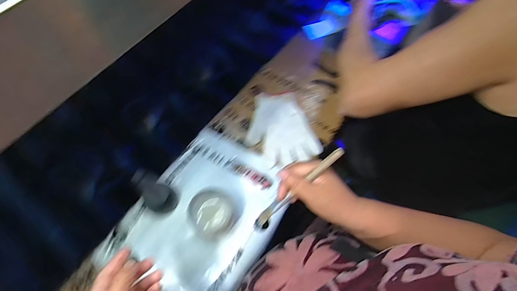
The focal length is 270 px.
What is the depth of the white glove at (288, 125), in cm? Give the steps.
Endpoints: (245, 142), (320, 142)
Real size ~ 17.3 cm
Size in the image = 320 - 245 = 75 px
Distance from the camera = focal length * real size / size in the image = 270 * 17.3 / 75 = 62.3 cm
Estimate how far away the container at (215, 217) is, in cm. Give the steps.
Endpoints: (209, 189), (209, 239)
Real size ~ 9.5 cm
Size in the image = 239 - 189 = 50 px
Distance from the camera = focal length * real size / size in the image = 270 * 9.5 / 50 = 51.3 cm
